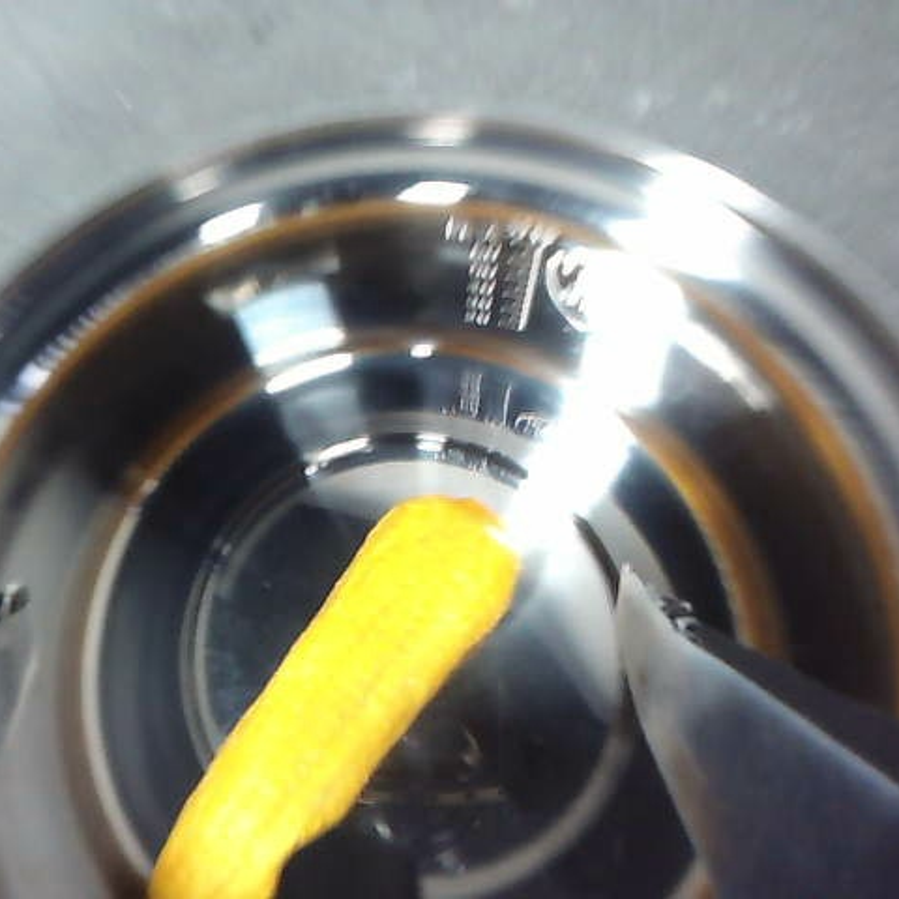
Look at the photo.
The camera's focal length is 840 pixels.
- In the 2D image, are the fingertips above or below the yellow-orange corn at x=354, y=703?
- Above.
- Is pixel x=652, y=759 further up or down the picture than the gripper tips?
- Down.
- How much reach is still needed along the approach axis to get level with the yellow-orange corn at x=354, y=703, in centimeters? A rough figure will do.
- 5 cm.
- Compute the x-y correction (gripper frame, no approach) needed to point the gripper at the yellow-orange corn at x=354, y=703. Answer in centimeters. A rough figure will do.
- Right: 1 cm, down: 6 cm.
